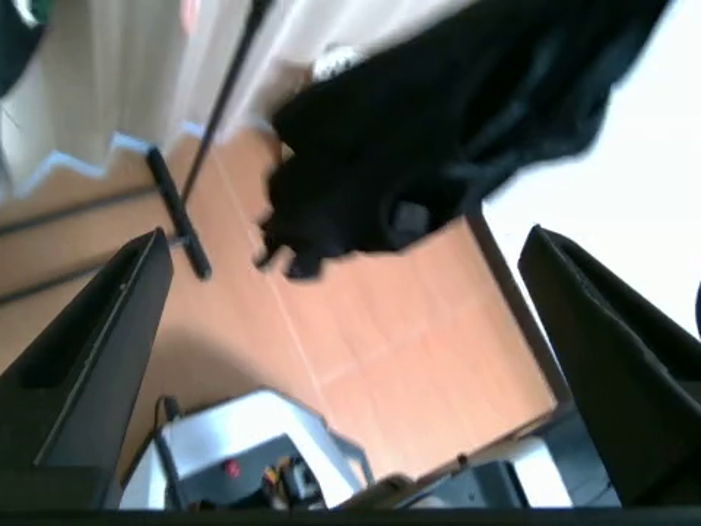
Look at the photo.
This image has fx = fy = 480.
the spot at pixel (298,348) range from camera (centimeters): 134.4
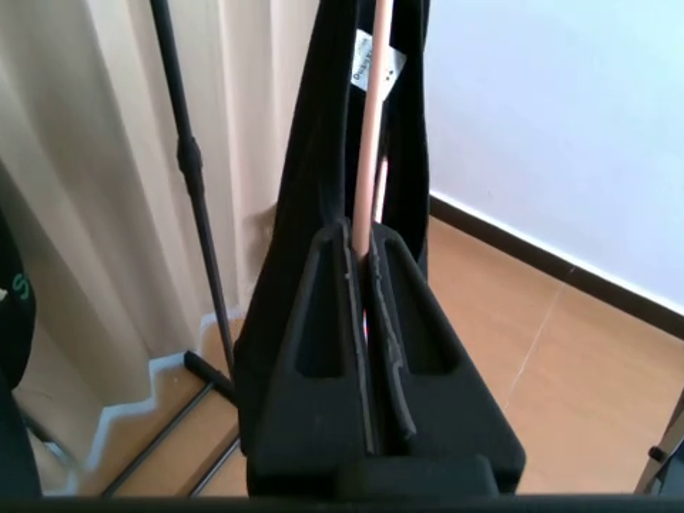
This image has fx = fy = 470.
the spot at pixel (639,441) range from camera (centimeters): 124.3
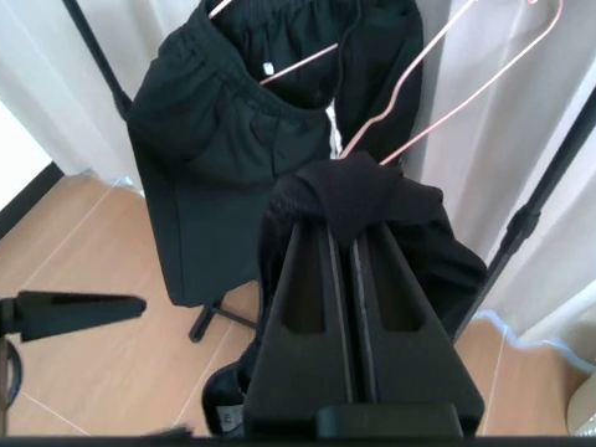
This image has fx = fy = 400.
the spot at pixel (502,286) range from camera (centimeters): 113.4
